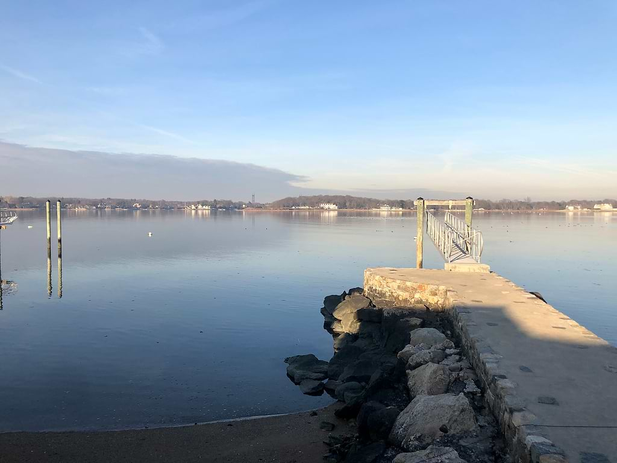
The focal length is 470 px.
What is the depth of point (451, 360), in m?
8.570
